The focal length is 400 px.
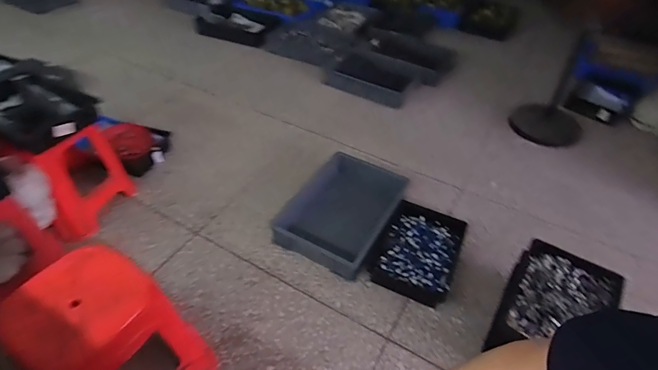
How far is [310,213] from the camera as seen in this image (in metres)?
2.01

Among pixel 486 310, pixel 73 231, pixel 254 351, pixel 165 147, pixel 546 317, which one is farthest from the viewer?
pixel 165 147

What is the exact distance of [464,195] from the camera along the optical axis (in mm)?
2239

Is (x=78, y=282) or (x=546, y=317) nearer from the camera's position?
(x=78, y=282)

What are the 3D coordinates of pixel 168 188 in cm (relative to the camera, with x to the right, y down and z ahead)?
(-85.4, 2.0, 211.8)

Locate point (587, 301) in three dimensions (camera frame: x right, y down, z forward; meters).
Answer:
(0.914, 0.412, 1.412)

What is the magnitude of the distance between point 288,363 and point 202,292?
1.514 ft

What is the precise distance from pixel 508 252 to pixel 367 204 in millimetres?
701

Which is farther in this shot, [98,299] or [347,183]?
[347,183]

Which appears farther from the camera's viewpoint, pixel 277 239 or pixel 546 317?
pixel 277 239

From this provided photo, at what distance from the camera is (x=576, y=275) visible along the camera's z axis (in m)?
1.49

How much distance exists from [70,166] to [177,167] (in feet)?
1.83

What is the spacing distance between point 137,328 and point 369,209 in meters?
1.22

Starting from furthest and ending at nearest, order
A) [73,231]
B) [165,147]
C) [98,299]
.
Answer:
1. [165,147]
2. [73,231]
3. [98,299]

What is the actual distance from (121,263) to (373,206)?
122.4 cm

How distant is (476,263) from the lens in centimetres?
181.5

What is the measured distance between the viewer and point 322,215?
2010mm

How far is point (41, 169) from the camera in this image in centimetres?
163.1

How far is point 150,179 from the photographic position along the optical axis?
2211 mm

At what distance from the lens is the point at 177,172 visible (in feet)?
7.22

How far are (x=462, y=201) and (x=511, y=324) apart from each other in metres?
0.99

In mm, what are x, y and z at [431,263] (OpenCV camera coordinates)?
(444, 339, 1726)

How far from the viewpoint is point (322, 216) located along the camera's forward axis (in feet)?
6.57
